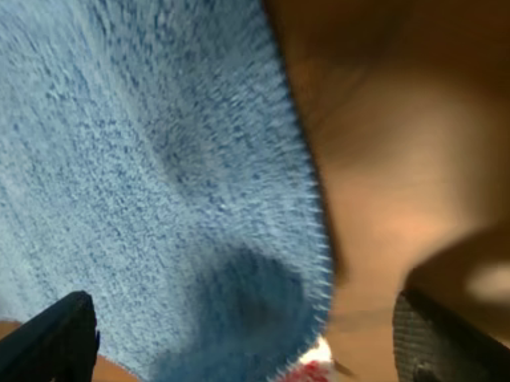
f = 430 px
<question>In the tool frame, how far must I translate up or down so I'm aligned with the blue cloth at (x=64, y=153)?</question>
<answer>22 mm up.</answer>
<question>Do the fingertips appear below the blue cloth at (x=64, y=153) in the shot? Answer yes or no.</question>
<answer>Yes.</answer>
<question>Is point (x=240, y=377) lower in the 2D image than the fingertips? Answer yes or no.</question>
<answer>Yes.</answer>
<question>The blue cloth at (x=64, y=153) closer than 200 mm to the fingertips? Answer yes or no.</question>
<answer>Yes.</answer>
